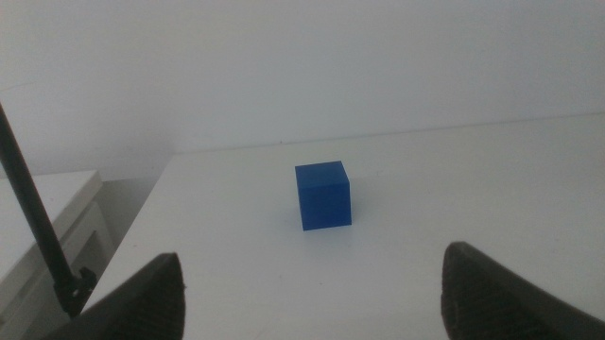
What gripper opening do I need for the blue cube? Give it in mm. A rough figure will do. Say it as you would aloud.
Fifty millimetres.

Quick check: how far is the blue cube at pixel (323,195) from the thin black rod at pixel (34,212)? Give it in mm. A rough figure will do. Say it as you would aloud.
Two hundred seventy-five millimetres.

